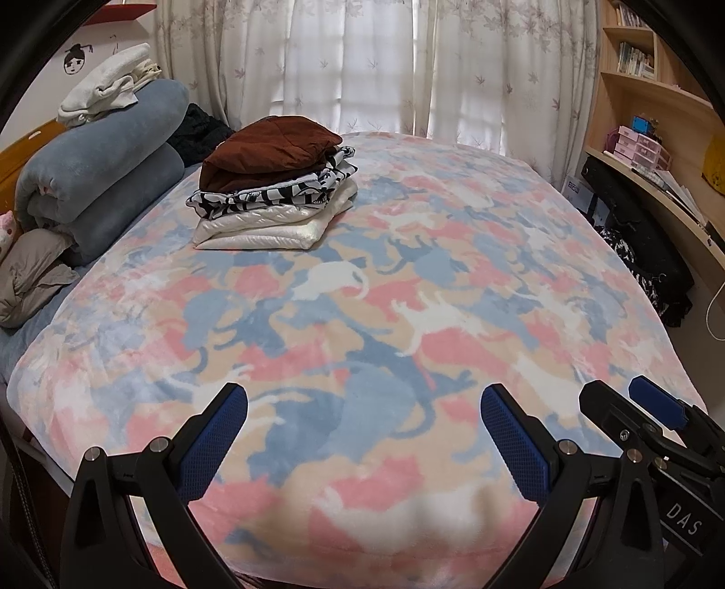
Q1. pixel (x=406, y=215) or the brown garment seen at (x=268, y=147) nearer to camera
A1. the brown garment seen at (x=268, y=147)

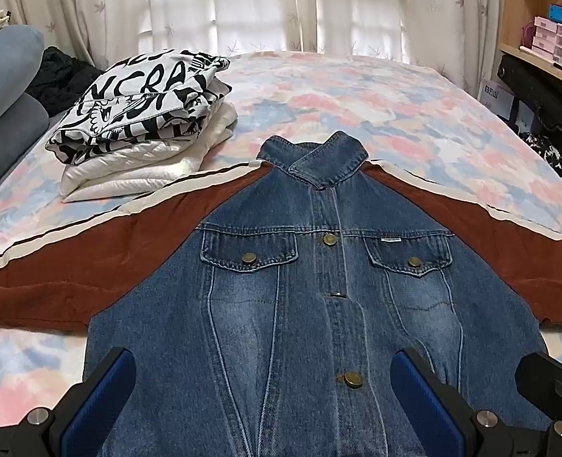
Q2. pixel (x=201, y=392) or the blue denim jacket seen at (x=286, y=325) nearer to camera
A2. pixel (x=201, y=392)

